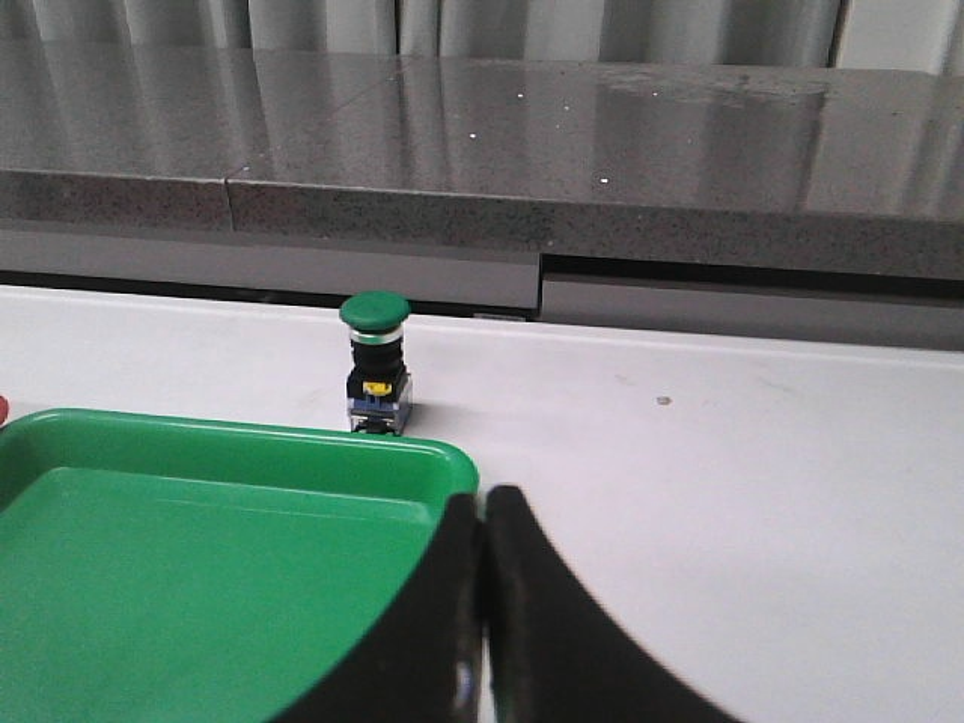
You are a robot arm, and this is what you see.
Q: Looking at the image, is the green cap situated on the gripper's left or right?
A: left
Q: How far forward must the end effector still travel before its fingertips draw level with the green cap?
A: 0.282 metres
